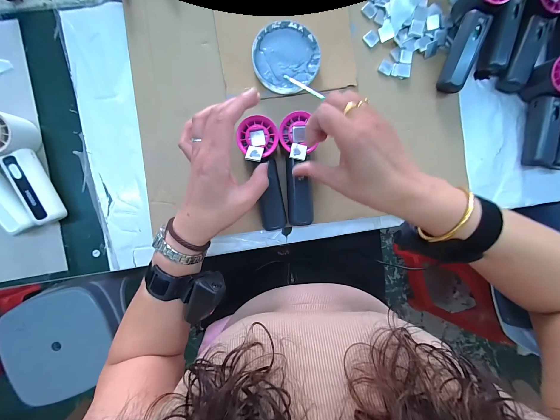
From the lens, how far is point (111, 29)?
0.360 metres

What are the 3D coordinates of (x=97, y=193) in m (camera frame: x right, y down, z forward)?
(-0.279, -0.025, 0.364)

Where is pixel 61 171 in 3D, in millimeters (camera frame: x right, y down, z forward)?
(-328, -58, 358)

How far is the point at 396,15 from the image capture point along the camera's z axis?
1.224 ft

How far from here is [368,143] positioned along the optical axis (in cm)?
22.3

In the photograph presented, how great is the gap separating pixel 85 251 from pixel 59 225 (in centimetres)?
5.8

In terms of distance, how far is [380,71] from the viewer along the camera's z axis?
38.1 cm

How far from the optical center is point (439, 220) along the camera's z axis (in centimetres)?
23.2

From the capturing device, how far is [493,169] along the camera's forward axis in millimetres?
395

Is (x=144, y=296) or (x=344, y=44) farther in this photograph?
(x=344, y=44)

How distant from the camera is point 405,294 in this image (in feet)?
3.739

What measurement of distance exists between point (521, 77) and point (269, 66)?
383 millimetres

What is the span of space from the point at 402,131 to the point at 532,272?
24.8cm

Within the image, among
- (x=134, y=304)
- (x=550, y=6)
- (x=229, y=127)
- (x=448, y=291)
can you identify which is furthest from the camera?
(x=448, y=291)

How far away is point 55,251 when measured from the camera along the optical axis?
36.3 centimetres

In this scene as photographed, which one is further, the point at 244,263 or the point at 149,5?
the point at 244,263

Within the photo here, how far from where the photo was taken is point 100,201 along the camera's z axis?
36.5cm

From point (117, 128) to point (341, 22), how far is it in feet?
1.249

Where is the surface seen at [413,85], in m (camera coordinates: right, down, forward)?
(0.214, -0.201, 0.385)

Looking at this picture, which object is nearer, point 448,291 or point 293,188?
point 293,188

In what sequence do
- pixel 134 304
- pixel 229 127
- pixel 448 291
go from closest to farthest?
pixel 229 127 < pixel 134 304 < pixel 448 291

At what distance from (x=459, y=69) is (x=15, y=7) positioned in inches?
26.12

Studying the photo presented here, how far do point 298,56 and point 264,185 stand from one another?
0.746 ft
